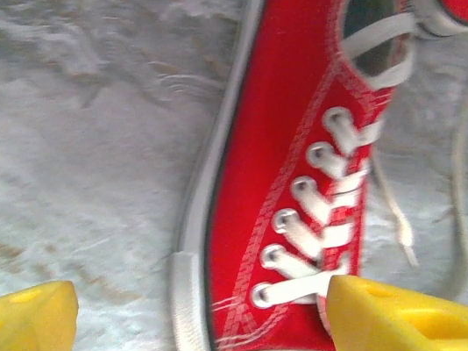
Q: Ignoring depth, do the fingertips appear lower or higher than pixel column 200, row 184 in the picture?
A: In the picture, the fingertips appear lower than pixel column 200, row 184.
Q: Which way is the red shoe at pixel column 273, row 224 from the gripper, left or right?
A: Hmm, right.
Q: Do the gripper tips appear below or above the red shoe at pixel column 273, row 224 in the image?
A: In the image, the gripper tips are below the red shoe at pixel column 273, row 224.
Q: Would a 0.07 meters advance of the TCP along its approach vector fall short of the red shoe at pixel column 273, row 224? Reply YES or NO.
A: NO
